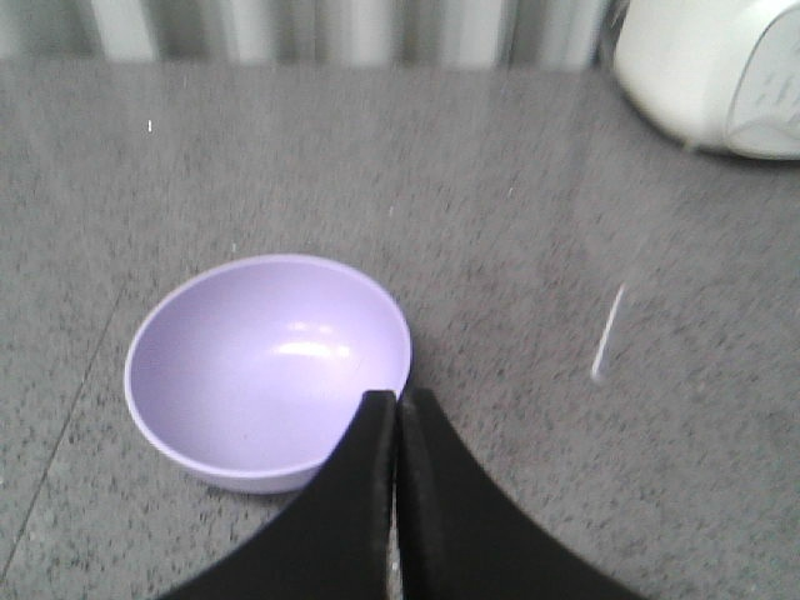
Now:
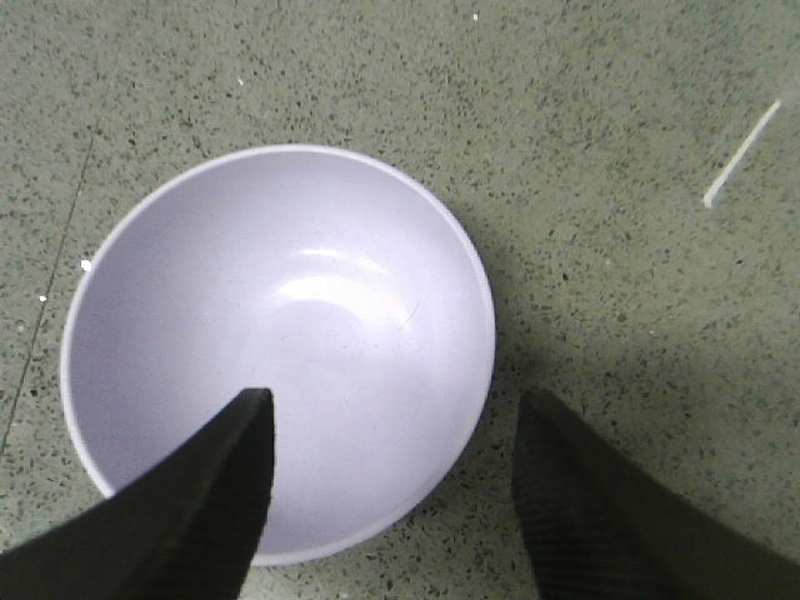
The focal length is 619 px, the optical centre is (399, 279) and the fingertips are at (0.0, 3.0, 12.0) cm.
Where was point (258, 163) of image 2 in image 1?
[257, 268]
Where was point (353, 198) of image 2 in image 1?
[318, 289]
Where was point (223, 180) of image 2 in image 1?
[231, 280]
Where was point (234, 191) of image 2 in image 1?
[238, 288]
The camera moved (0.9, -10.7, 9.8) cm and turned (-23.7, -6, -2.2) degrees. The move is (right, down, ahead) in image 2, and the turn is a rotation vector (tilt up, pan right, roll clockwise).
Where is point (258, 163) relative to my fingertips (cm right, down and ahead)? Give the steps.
In image 1: (257, 268)
Lens distortion: small
Without the rotation = (257, 268) rotated by (23.7, 6, 2.2) degrees = (320, -8)
Parallax in y = -8 - 163 = -171 px
Pixels from centre = -8 - 279 = -287 px
Depth = (focal length * move down - pixels from centre * move ahead) / parallax = (619 * (-10.7) - (-287) * 9.8) / (-171) = (-6623.3 - (-2812.6)) / (-171) = -3810.7 / (-171) = 22.3 cm
Right of the camera = (x - centre x) * depth / focal length = (258 - 399) * 22.3 / 619 = -5.1 cm
Down from the camera = (y - centre y) * depth / focal length = (163 - 279) * 22.3 / 619 = -4.2 cm
From the fingertips = (right, down, depth) - fingertips = (-5.1, -4.2, 22.3) - (0.0, 3.0, 12.0) = (-5.1, -7.2, 10.3) cm
Would closing now pinch that exact spot? no
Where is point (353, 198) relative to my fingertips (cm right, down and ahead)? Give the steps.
In image 1: (318, 289)
Lens distortion: small
Without the rotation = (318, 289) rotated by (23.7, 6, 2.2) degrees = (385, 18)
Parallax in y = 18 - 198 = -180 px
Pixels from centre = 18 - 279 = -261 px
Depth = (focal length * move down - pixels from centre * move ahead) / parallax = (619 * (-10.7) - (-261) * 9.8) / (-180) = (-6623.3 - (-2557.8)) / (-180) = -4065.5 / (-180) = 22.6 cm
Right of the camera = (x - centre x) * depth / focal length = (353 - 399) * 22.6 / 619 = -1.7 cm
Down from the camera = (y - centre y) * depth / focal length = (198 - 279) * 22.6 / 619 = -3.0 cm
From the fingertips = (right, down, depth) - fingertips = (-1.7, -3.0, 22.6) - (0.0, 3.0, 12.0) = (-1.7, -6.0, 10.6) cm
Would closing now pinch that exact spot? no
